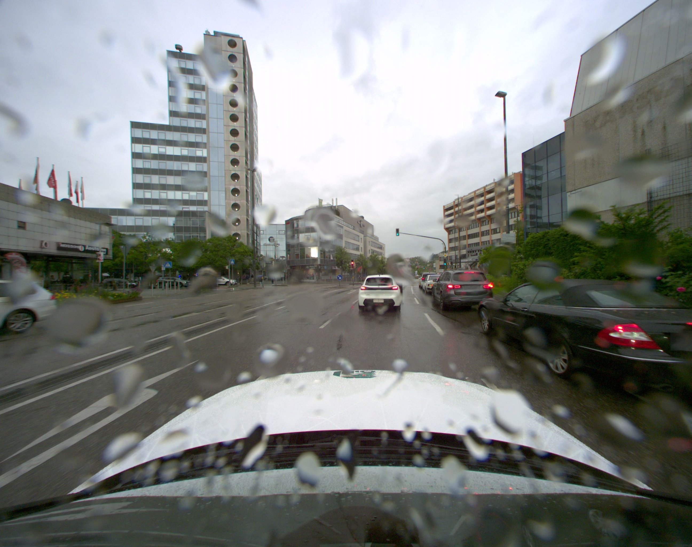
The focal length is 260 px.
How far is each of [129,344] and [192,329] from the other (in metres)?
1.51

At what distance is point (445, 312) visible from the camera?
31.9 feet

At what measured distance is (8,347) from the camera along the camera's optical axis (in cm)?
662

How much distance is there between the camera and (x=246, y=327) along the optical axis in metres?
7.22

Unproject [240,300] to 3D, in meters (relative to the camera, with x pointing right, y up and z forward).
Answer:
(-6.09, -1.57, 14.28)

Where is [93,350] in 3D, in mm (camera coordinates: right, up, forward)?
(-5155, -1551, 5188)

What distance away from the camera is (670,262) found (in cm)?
693

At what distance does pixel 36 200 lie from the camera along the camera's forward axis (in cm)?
2050

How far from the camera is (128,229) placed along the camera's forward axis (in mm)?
56256

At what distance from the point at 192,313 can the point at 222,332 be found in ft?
14.7

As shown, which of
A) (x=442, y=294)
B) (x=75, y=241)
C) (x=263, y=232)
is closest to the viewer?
(x=442, y=294)

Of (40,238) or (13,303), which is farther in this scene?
(40,238)

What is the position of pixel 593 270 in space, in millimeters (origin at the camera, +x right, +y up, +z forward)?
(8194, 59, 8727)

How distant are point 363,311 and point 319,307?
222 cm

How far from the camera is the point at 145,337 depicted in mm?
6105

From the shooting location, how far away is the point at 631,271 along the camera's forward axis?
7.51 metres

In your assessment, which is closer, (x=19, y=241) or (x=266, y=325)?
(x=266, y=325)

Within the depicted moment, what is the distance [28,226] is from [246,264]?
33.8 metres

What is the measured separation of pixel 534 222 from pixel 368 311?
99.6 ft

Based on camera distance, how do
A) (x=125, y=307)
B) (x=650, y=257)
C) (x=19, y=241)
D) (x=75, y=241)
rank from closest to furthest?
(x=650, y=257), (x=125, y=307), (x=19, y=241), (x=75, y=241)

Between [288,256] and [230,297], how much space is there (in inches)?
2079

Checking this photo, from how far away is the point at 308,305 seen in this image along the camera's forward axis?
480 inches

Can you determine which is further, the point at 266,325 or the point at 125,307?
the point at 125,307
